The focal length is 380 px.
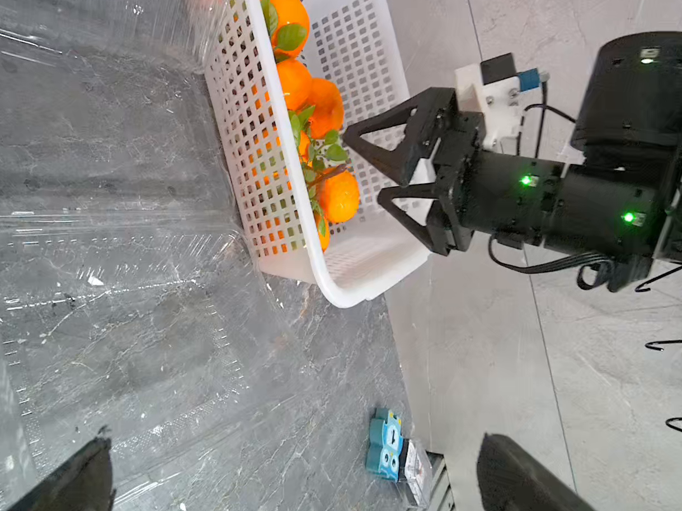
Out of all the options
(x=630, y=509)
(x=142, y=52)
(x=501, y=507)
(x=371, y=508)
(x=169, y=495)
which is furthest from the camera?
(x=630, y=509)

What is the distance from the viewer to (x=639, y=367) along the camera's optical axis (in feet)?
1.59

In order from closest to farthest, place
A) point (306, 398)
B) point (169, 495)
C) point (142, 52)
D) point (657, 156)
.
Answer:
1. point (657, 156)
2. point (169, 495)
3. point (142, 52)
4. point (306, 398)

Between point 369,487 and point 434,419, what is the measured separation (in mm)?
218

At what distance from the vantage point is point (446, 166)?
26.1cm

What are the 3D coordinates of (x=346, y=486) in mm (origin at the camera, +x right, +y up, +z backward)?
(4, -236, -416)

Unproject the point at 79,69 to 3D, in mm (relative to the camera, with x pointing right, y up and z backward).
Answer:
(-182, 121, -241)

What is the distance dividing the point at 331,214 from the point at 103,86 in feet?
0.69

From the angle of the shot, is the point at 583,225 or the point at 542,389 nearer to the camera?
the point at 583,225

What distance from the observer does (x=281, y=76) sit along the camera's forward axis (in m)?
0.34

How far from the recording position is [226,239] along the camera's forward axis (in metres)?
0.33

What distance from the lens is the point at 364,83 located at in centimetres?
46.2

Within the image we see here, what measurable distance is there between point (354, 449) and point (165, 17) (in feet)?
1.49

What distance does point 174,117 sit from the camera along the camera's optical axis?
30.1 cm

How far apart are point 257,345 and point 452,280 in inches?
13.59

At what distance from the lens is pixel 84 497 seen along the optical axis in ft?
0.26

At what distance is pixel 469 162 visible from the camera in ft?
0.88

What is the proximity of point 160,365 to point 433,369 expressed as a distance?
1.528ft

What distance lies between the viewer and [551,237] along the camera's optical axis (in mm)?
251

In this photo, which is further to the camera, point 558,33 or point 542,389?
point 542,389

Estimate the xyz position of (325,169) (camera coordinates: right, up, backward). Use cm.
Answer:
(-1.7, 8.0, -37.1)

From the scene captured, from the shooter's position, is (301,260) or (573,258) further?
(301,260)

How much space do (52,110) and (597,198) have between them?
13.27 inches
